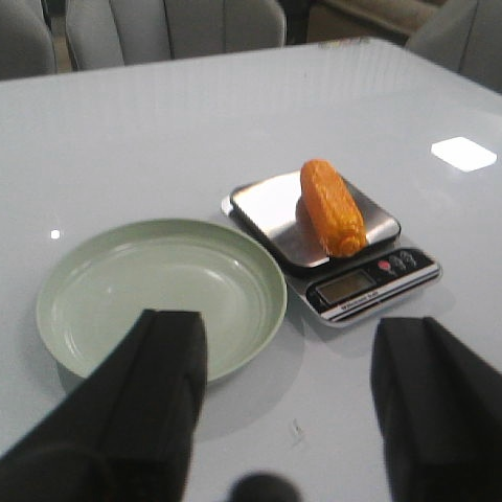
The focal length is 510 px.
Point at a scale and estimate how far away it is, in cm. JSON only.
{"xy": [342, 290], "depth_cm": 45.3}
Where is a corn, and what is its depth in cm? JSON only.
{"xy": [333, 211], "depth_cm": 45.8}
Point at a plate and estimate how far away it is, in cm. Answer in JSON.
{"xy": [203, 267], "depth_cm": 48.1}
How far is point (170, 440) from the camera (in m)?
0.082
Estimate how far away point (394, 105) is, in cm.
87.1
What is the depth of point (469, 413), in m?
0.083
